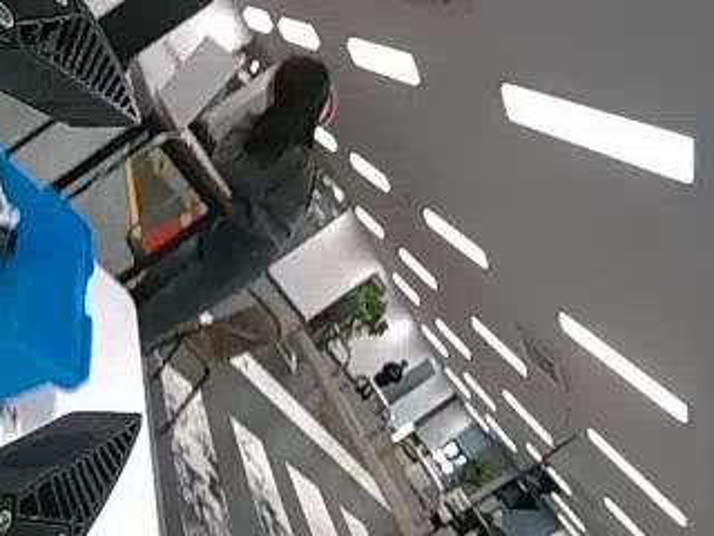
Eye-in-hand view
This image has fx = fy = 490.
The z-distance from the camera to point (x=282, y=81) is 1.55 m.
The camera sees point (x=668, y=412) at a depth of 4.10 m.
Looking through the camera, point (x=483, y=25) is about 2.96 m away.
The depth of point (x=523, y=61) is 2.85 m.
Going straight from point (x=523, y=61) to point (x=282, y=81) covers 1.86 m.
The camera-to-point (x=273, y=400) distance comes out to 4.47 m.
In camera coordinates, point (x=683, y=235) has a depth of 2.64 m.
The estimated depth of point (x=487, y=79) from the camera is 3.31 m.
